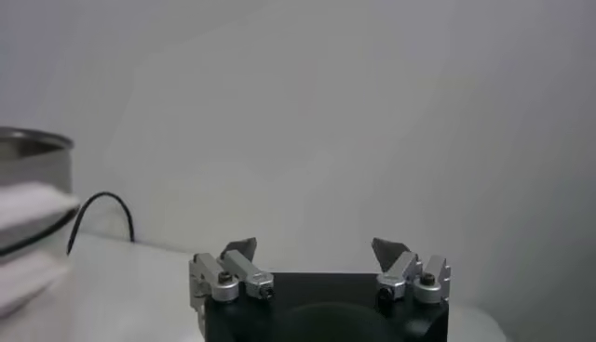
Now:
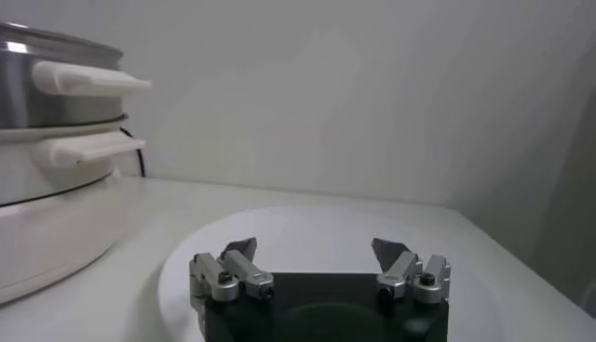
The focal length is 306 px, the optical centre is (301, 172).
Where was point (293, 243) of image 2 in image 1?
out of view
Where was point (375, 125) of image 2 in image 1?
[389, 206]
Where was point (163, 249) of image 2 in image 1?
out of view
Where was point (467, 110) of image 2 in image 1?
[506, 193]
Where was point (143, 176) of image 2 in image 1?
[132, 240]
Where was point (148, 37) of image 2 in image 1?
[142, 98]
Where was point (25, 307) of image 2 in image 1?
out of view
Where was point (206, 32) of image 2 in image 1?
[200, 94]
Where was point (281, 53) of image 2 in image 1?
[280, 119]
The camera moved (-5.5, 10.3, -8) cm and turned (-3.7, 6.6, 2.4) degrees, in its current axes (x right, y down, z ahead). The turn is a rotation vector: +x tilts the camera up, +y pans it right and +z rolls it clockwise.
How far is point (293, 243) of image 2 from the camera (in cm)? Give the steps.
Match in image 1: out of view, so can't triangulate
Depth ≈ 39.1 cm
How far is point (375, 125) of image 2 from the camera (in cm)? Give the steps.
Match in image 1: (389, 206)
Lens distortion: small
With the camera's turn undone = (389, 206) rotated by (3.7, -6.6, -2.4) degrees = (352, 183)
Disparity in y = 183 - 125 = 58 px
Pixels from centre = 183 - 172 = 11 px
Depth = (focal length · move down - pixels from centre · move ahead) / disparity = (306 · 10.3 - 11 · (-8)) / 58 = (3151.8 - (-88)) / 58 = 3239.8 / 58 = 55.9 cm
